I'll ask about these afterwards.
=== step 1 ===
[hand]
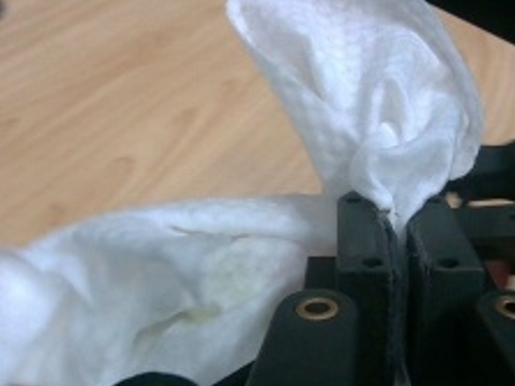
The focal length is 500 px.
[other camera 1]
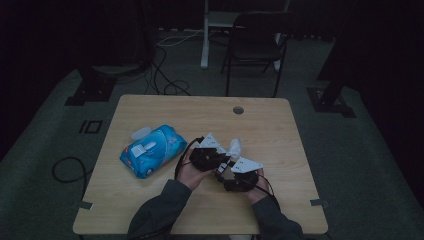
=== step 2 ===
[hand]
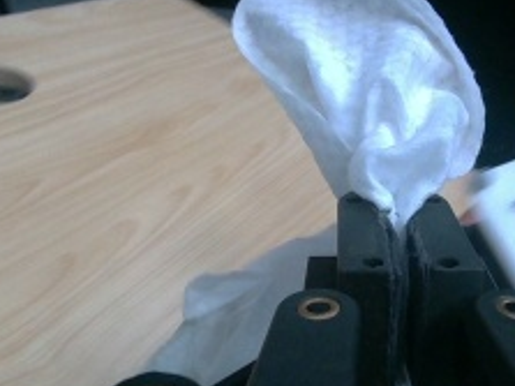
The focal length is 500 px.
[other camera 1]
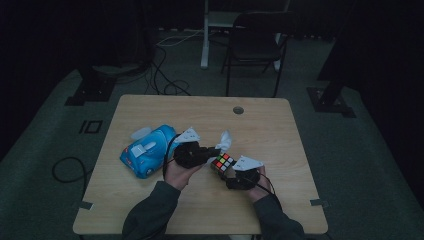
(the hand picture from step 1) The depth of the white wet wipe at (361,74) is 0.119 m.
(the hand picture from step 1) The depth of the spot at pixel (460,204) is 0.144 m.
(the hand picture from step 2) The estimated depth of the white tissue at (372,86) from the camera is 0.112 m.
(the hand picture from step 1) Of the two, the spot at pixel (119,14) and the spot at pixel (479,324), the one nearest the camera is the spot at pixel (479,324).
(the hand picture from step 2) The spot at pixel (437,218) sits 0.092 m from the camera.
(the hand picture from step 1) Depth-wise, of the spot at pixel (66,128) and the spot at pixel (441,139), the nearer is the spot at pixel (441,139).
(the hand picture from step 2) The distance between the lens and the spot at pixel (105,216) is 0.329 m.
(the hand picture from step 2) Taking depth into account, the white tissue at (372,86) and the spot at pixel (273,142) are 0.310 m apart.
